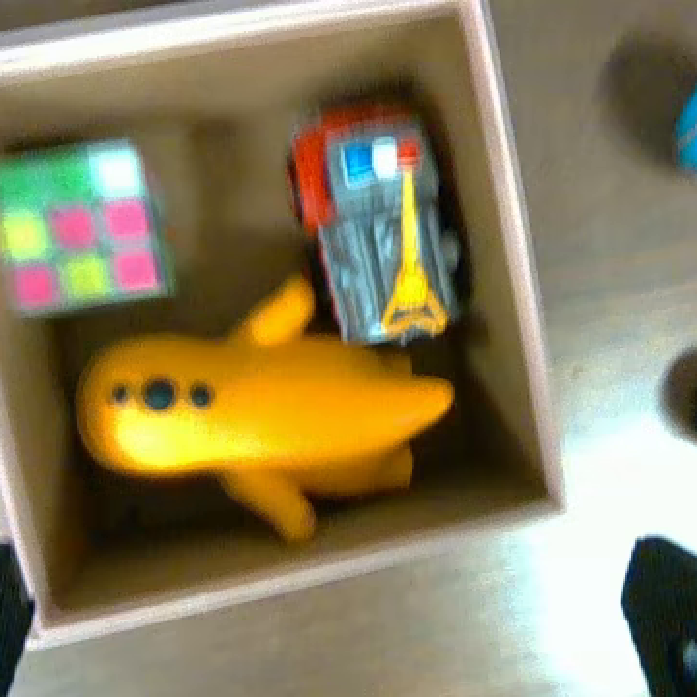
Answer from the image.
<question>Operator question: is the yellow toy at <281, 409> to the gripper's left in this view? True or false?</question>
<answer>True</answer>
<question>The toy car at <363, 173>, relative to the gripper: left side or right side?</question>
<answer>Easy: right.</answer>
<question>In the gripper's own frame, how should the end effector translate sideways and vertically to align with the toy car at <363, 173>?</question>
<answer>You'd move 0.011 metres right and 0.028 metres up.</answer>
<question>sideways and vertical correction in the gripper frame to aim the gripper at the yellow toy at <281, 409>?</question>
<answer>Shift 0.020 metres left and 0.056 metres down.</answer>
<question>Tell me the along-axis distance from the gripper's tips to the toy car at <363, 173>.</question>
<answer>0.172 metres.</answer>
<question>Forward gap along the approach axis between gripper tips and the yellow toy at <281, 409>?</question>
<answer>Approx. 0.139 metres.</answer>
